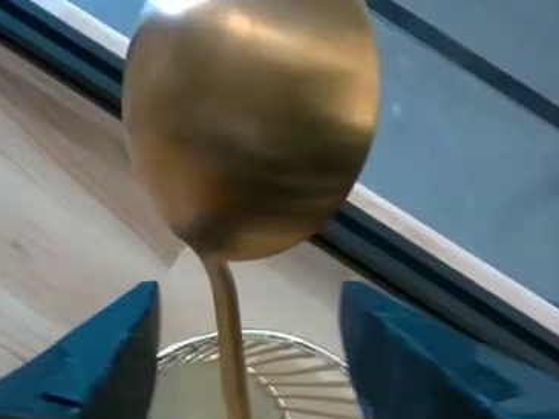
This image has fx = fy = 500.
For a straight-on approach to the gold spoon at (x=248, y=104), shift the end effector 0.2 inches to the left and 1.8 inches up.
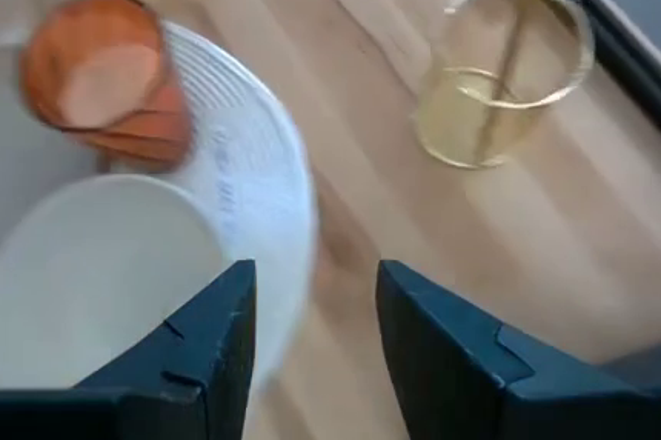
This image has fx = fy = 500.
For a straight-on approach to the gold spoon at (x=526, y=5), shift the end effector 7.2 inches to the right and 2.6 inches up.
